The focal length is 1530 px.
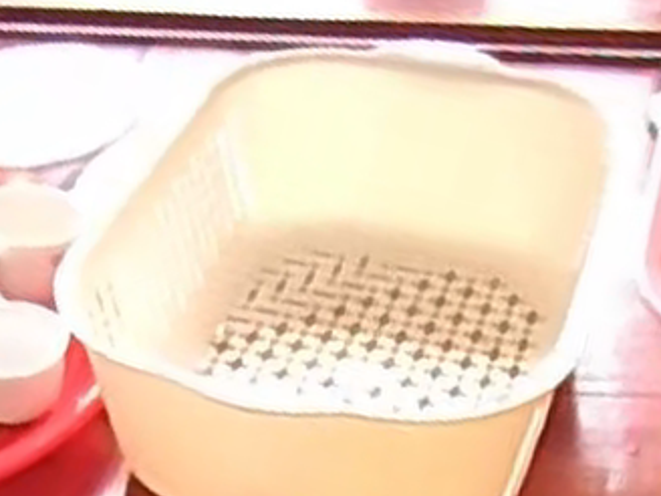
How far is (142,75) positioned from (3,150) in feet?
0.412

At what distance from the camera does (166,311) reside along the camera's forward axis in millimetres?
734

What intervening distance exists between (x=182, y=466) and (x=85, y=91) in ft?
1.315

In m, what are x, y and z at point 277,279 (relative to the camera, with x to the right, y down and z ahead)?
(-0.028, 0.017, 0.812)

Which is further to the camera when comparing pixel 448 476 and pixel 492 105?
pixel 492 105

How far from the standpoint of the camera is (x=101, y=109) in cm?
97.6

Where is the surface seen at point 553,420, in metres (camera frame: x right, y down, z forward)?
(0.095, 0.074, 0.671)

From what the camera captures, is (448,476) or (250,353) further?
(250,353)

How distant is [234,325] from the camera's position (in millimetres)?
780

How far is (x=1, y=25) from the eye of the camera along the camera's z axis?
1055 mm

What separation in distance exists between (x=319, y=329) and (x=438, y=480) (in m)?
0.161

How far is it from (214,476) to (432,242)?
0.758 ft

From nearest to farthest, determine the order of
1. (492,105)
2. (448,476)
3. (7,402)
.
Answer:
(448,476) → (7,402) → (492,105)

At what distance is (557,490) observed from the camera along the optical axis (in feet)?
2.171

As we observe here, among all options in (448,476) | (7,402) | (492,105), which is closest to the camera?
(448,476)

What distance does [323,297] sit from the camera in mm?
802

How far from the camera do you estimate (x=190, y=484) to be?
65.8cm

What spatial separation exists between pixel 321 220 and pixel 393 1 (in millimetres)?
342

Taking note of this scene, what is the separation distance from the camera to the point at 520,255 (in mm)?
821

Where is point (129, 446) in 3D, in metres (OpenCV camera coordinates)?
(-0.087, 0.086, 0.660)

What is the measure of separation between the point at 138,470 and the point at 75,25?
48.6 centimetres

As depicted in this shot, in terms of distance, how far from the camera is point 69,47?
1.037 metres
